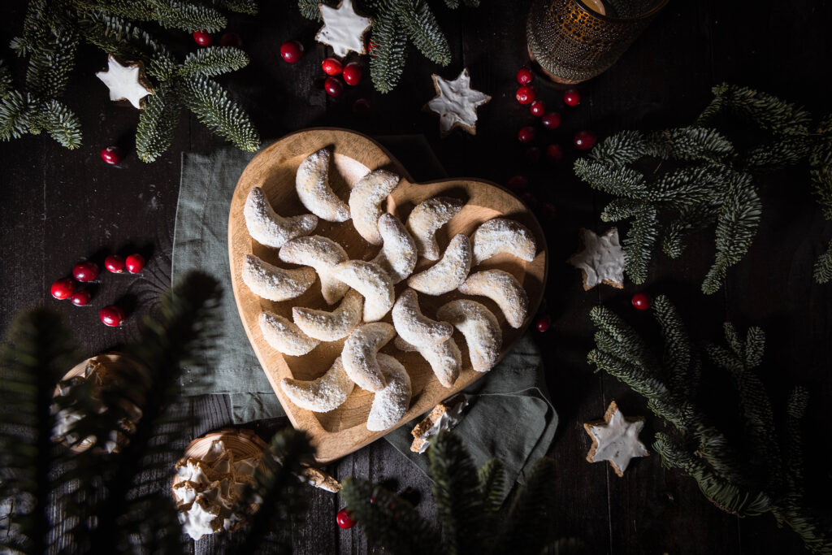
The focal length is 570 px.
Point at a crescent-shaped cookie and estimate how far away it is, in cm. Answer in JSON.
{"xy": [390, 396], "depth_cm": 38.6}
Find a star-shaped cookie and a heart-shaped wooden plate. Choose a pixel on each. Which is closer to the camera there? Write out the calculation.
Star-shaped cookie: pixel (616, 440), depth ≈ 44.8 cm
Heart-shaped wooden plate: pixel (400, 203), depth ≈ 40.5 cm
Comparison: 40.5 < 44.8
Closer to the camera: heart-shaped wooden plate
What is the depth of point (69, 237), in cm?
43.8
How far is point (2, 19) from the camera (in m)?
0.42
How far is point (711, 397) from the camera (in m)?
0.46
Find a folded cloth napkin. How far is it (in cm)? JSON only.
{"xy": [241, 375], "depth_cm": 42.5}
